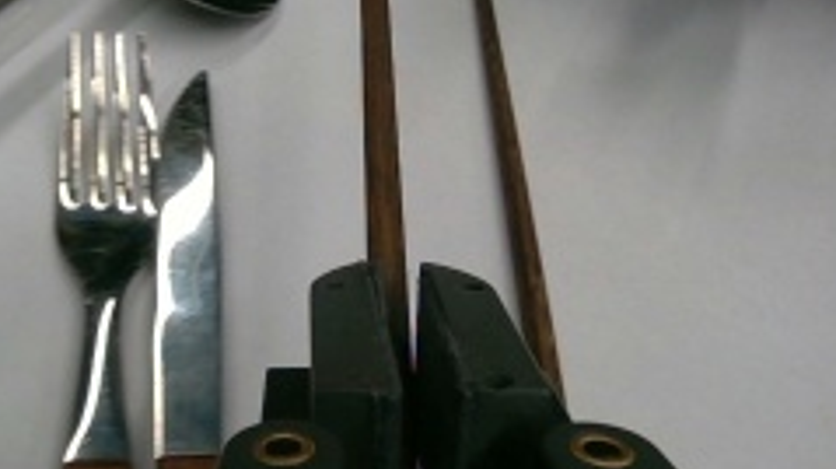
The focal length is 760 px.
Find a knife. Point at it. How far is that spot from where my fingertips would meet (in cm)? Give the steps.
Where the fingertips would meet: pixel (393, 330), depth ≈ 11.4 cm
Knife: pixel (183, 264), depth ≈ 17.2 cm
Forward = object depth - fingertip depth = 17.2 - 11.4 = 5.8 cm
Right of the fingertips ≈ -4.2 cm
Down from the fingertips ≈ -1.1 cm
Distance = √(forward² + right² + down²) = √(5.8² + (-4.2)² + (-1.1)²) = 7.2 cm
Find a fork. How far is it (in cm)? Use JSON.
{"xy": [106, 176], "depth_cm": 18.3}
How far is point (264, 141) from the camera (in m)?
0.203
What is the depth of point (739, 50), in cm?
26.2
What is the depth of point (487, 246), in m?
0.197
